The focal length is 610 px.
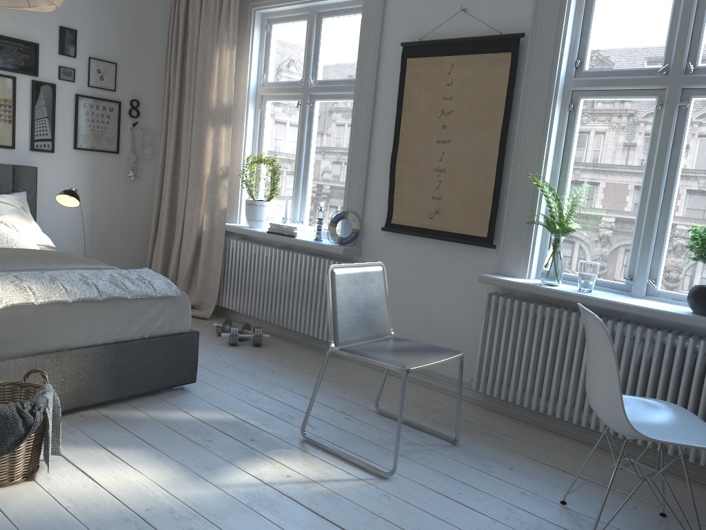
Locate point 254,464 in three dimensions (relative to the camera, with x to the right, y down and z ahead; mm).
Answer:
(-403, 765, 2491)

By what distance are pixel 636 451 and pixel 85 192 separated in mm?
4254

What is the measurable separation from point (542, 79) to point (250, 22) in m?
2.41

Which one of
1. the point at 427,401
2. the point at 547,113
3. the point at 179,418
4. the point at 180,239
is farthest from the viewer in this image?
the point at 180,239

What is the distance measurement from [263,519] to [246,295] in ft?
8.56

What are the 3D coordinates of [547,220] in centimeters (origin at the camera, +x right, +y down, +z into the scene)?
(97, -28, 307)

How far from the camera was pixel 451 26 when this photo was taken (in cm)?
350

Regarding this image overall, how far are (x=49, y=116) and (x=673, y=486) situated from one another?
15.1ft

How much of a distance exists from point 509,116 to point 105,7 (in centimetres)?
334

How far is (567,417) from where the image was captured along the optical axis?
303 cm

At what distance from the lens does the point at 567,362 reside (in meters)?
3.02

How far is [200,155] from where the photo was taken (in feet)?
15.1

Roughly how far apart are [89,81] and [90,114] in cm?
25

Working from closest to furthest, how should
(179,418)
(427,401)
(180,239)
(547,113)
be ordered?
(179,418)
(547,113)
(427,401)
(180,239)

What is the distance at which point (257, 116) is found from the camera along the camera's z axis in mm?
4706

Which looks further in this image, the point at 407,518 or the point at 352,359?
the point at 352,359

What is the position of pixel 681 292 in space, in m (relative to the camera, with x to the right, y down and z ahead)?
(1.57, 0.08, 2.92)

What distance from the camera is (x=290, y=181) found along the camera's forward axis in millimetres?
4582

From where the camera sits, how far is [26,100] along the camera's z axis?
4405mm

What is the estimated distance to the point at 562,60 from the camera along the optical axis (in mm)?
3104

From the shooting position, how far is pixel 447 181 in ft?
11.6

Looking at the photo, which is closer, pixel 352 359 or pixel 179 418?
pixel 179 418

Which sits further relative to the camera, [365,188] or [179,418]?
[365,188]
